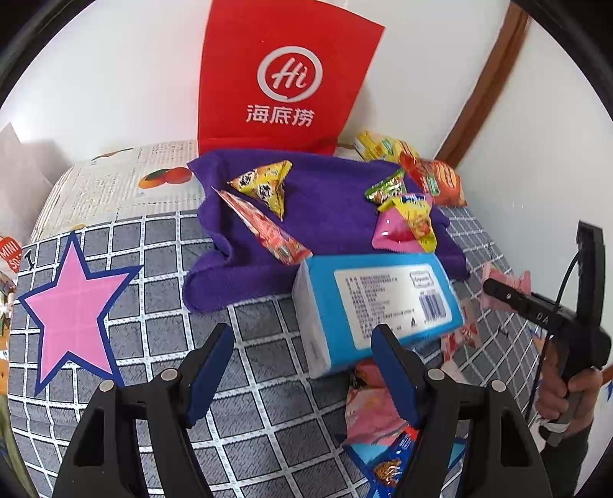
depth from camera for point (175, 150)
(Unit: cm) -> 32.5 cm from the camera.
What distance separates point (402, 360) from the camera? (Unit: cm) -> Close to 8.0 cm.
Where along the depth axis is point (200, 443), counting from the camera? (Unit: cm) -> 13.0 cm.
